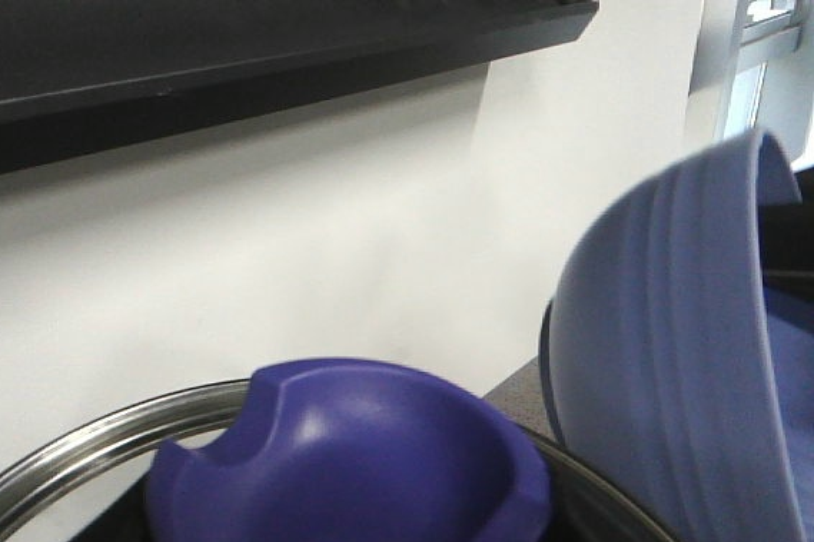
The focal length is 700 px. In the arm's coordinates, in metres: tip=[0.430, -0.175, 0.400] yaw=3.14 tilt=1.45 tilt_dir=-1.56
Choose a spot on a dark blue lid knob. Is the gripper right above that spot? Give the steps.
Dark blue lid knob: at (349, 506)
Spot straight below the gripper: (354, 515)
Gap right in the image ≈ 0.000 m
Gap up in the image ≈ -0.007 m
Image right, in the arm's axes = (cos(yaw), sin(yaw)) = (cos(3.14), sin(3.14)) = (-1.000, 0.002)
Image up, in the arm's axes = (-sin(yaw), cos(yaw)) = (-0.002, -1.000)
Move = gap right × image right + gap up × image up = 0.000 × (-1.000, 0.002) + (-0.007) × (-0.002, -1.000) = (0.000, 0.007) m
Target = tip + move = (0.430, -0.175) + (0.000, 0.007) = (0.430, -0.168) m
Distance to move = √(0.000² + 0.007²) = 0.007 m
Lined up (within 0.02 m)? 0.007 < 0.02, so yes
